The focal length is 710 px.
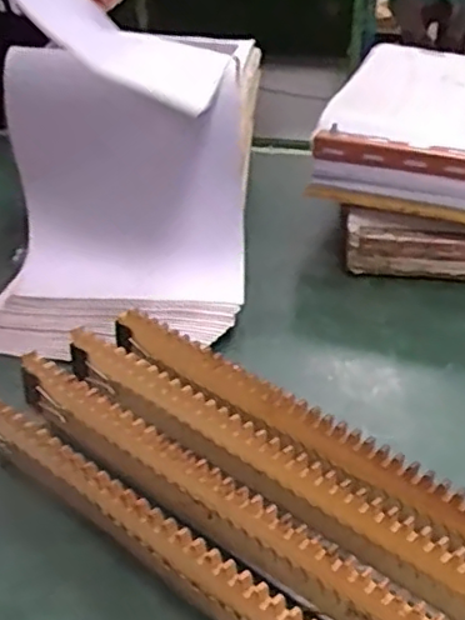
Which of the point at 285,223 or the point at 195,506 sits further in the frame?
the point at 285,223

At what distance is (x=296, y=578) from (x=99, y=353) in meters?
0.29

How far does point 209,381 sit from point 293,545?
0.20 m

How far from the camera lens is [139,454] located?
573 millimetres

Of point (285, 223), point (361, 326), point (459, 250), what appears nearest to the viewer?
point (361, 326)

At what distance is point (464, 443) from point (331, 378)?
0.503ft

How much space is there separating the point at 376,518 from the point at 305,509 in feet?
0.21

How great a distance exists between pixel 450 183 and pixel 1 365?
0.55m

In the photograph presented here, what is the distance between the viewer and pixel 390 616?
433 mm

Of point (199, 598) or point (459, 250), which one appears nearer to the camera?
point (199, 598)

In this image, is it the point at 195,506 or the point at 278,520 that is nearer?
the point at 278,520

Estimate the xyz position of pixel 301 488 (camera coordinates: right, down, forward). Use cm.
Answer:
(5.3, 13.7, 53.5)

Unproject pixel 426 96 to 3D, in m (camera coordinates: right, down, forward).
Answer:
(0.290, -0.313, 1.085)

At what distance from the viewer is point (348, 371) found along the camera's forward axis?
743 mm

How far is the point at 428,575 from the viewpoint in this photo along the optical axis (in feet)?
1.56

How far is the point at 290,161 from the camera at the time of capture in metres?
1.20

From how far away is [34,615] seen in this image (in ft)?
1.66

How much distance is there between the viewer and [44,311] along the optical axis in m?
0.79

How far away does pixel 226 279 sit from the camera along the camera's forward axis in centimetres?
123.2

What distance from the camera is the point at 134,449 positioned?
57.7cm

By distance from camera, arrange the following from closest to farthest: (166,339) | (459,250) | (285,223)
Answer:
1. (166,339)
2. (459,250)
3. (285,223)

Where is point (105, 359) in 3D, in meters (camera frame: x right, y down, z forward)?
(-0.114, 0.047, 0.665)

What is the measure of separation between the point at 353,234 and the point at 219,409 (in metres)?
0.41
